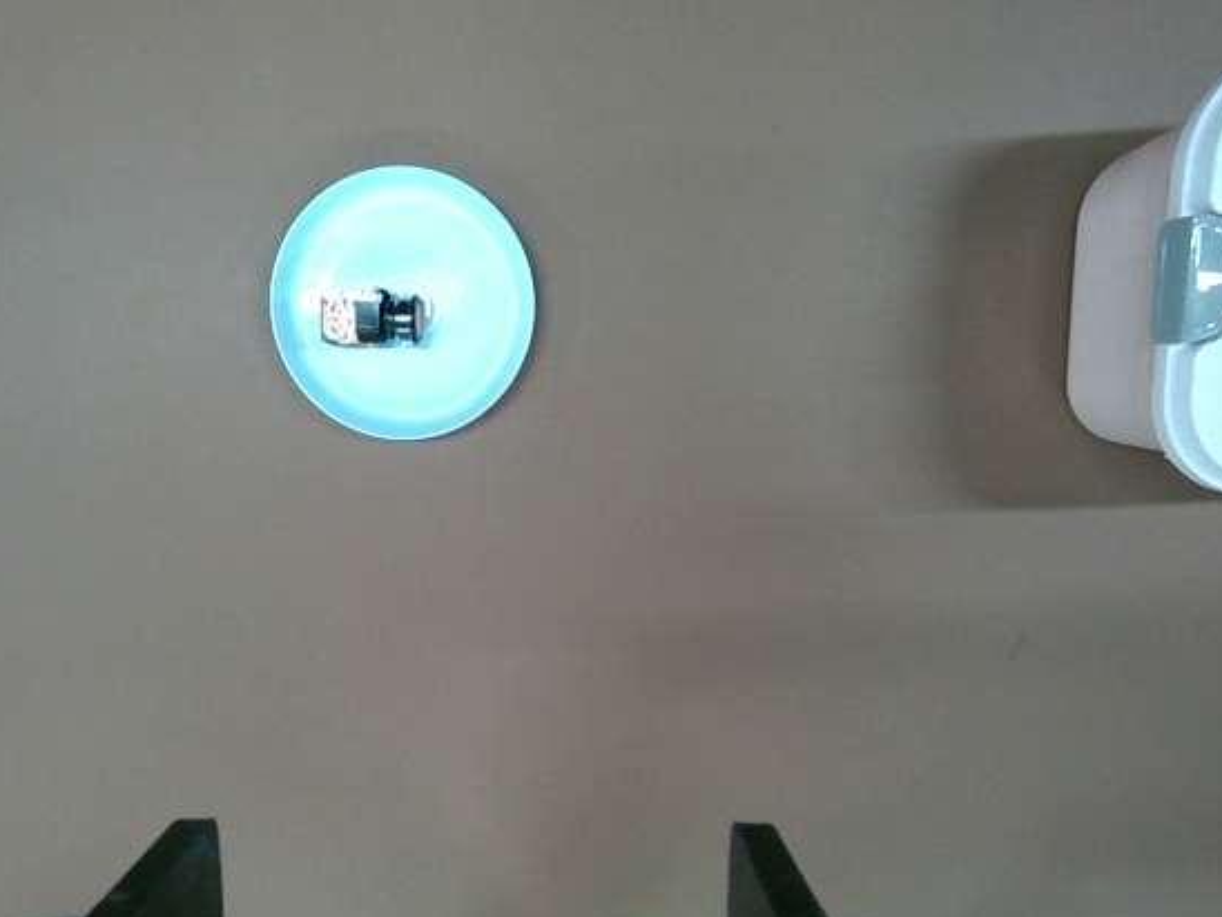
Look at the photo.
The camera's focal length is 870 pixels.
distance from camera to the light blue plate:
0.60m
the light blue plate est. width:
0.18m
